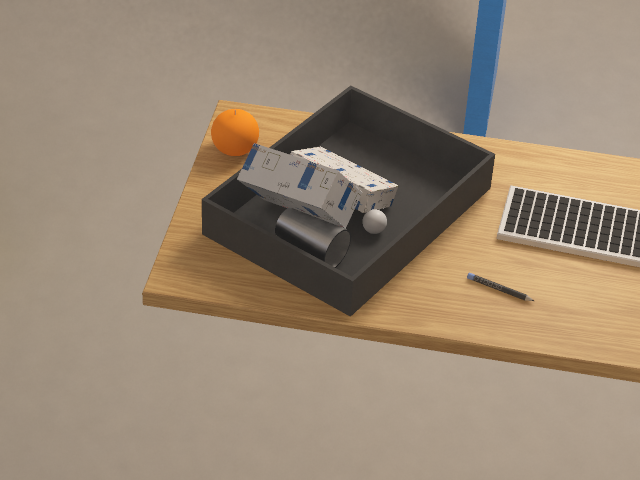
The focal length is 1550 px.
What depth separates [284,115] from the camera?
9.052 ft

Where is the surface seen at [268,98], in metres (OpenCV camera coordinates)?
(-0.137, -0.377, 4.120)

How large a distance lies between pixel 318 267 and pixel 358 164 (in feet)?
1.13

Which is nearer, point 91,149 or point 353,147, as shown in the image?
point 353,147

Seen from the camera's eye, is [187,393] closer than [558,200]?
No

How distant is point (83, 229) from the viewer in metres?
3.70

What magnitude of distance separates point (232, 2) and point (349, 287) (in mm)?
2263

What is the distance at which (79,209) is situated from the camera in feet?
12.33

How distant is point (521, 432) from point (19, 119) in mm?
1589

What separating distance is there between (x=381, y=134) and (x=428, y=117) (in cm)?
138.8

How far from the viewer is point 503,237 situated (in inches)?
99.27

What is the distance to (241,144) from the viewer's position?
8.606 feet

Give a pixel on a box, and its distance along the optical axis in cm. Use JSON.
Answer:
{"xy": [300, 185], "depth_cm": 239.8}

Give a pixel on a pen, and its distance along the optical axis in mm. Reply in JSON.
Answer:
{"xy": [499, 287], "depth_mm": 2432}

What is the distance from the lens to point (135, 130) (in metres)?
4.00

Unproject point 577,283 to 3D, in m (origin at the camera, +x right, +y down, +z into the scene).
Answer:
(0.409, 0.069, 2.457)

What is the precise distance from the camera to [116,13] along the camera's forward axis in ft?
14.42

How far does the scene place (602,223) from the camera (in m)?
2.54

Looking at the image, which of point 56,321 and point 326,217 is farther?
point 56,321
